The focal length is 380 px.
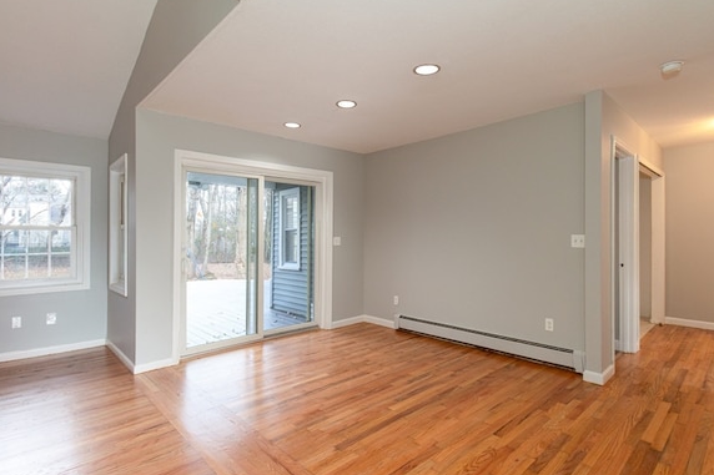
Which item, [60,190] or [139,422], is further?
[60,190]

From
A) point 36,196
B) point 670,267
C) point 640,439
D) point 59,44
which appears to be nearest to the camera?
point 640,439

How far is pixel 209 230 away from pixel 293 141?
4.99ft

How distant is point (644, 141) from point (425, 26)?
3.69 metres

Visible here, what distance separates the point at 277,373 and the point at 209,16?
9.29 feet

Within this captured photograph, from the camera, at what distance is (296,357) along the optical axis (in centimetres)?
394

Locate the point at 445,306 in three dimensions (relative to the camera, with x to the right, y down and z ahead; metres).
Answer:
(1.08, 0.84, 4.56)

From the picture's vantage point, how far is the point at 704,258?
492 cm

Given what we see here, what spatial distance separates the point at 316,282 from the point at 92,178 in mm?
2892

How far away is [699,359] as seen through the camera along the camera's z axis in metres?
3.69

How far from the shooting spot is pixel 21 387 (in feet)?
10.6

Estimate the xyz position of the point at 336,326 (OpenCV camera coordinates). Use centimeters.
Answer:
(-28, 124, 522)

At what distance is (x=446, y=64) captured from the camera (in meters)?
2.66

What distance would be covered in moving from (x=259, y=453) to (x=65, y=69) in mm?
3623

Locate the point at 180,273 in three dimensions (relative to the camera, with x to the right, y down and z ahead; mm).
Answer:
(-1775, 369, 3840)

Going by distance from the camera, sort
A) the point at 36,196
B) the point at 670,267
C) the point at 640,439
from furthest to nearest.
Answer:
1. the point at 670,267
2. the point at 36,196
3. the point at 640,439

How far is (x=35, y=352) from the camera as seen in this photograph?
13.4 ft

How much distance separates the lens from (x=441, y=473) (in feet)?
6.47

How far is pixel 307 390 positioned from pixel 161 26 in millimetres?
3064

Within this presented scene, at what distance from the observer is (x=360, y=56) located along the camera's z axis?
2.58 meters

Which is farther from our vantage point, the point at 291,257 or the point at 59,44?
the point at 291,257

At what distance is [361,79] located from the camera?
2935 mm

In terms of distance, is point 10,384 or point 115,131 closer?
point 10,384
